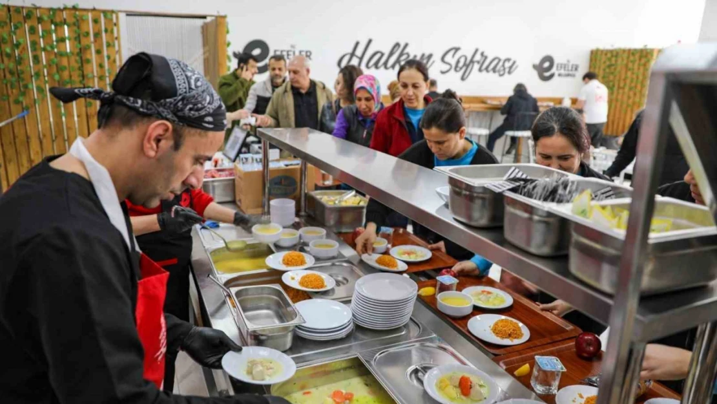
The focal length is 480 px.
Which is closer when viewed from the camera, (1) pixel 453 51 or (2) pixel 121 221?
(2) pixel 121 221

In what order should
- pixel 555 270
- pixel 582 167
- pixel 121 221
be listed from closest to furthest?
1. pixel 555 270
2. pixel 121 221
3. pixel 582 167

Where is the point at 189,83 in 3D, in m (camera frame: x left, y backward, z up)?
(0.37, -1.07, 0.26)

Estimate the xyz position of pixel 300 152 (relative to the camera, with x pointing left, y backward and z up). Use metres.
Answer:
(0.24, -1.97, 0.20)

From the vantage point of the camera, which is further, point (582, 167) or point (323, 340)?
point (582, 167)

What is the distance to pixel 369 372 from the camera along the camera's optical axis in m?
1.50

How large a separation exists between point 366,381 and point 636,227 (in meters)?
1.06

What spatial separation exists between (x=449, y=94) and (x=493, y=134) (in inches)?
244

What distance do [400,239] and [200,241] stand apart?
42.3 inches

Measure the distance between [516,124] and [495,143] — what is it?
3.99ft

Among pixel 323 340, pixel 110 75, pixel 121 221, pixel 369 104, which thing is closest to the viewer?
pixel 121 221

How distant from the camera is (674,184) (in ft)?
6.36

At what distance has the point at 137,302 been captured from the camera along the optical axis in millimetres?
1092

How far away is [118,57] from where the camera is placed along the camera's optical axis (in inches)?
227

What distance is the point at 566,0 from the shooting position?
9.36 meters

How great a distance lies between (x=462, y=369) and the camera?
56.6 inches

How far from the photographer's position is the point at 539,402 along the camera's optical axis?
1305mm

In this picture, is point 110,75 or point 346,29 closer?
point 110,75

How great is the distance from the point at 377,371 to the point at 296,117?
130 inches

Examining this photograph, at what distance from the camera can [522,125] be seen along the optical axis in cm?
842

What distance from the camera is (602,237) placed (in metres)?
0.71

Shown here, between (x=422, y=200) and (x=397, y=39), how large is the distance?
7.24 metres

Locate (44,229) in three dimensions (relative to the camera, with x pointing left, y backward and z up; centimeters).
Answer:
(55, -84, -5)
